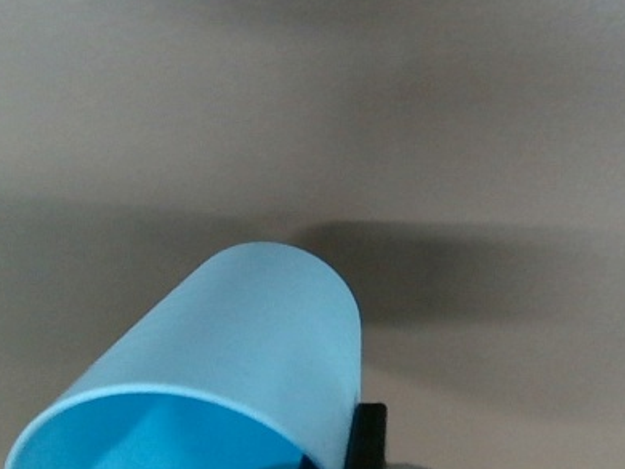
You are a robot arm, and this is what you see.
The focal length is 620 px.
Comparing the spot at pixel (252,76) and the spot at pixel (404,352), the smaller distance from the camera belongs to the spot at pixel (252,76).
When the spot at pixel (492,402) and the spot at pixel (18,298) are compared by camera distance, the farther is the spot at pixel (18,298).
The estimated depth of the spot at pixel (109,461) from the camera is 17.5 cm.
Seen from the camera, the spot at pixel (430,208) lies at a depth of 19.5 cm.
From the spot at pixel (430,208) to the spot at pixel (18,298) it is 17.0 cm.
The estimated depth of the spot at pixel (334,15) from the camera is 17.5 cm.
